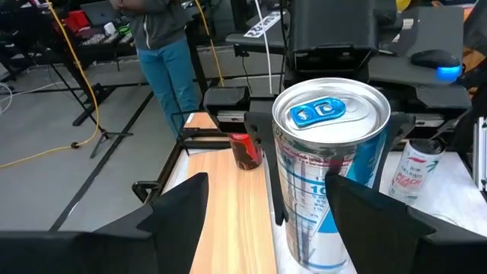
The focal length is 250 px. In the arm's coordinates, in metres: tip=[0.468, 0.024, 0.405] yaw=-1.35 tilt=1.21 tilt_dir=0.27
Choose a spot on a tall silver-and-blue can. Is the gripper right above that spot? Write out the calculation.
Tall silver-and-blue can: at (327, 159)
Spot straight below the gripper: below the picture
Offset right in the picture ≈ 0.027 m
Offset up in the picture ≈ 0.005 m
Picture right, in the arm's axes = (cos(yaw), sin(yaw)) = (cos(-1.35), sin(-1.35)) = (0.219, -0.976)
Picture up, in the arm's axes = (-sin(yaw), cos(yaw)) = (0.976, 0.219)
Move = offset right × picture right + offset up × picture up = 0.027 × (0.219, -0.976) + 0.005 × (0.976, 0.219) = (0.011, -0.025) m
Goal = tip + move = (0.468, 0.024) + (0.011, -0.025) = (0.479, -0.001) m
Length of the move = √(0.011² + (-0.025)²) = 0.027 m
Lined up (within 0.02 m)? 0.027 ≥ 0.02, so no
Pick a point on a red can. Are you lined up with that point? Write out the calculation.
Red can: at (245, 149)
Spot straight below the gripper: below the picture
Offset right in the picture ≈ -0.052 m
Offset up in the picture ≈ 0.319 m
Picture right, in the arm's axes = (cos(yaw), sin(yaw)) = (cos(-1.35), sin(-1.35)) = (0.219, -0.976)
Picture up, in the arm's axes = (-sin(yaw), cos(yaw)) = (0.976, 0.219)
Move = offset right × picture right + offset up × picture up = -0.052 × (0.219, -0.976) + 0.319 × (0.976, 0.219) = (0.300, 0.121) m
Goal = tip + move = (0.468, 0.024) + (0.300, 0.121) = (0.768, 0.145) m
Length of the move = √(0.300² + 0.121²) = 0.323 m
Lined up (within 0.02 m)? 0.323 ≥ 0.02, so no
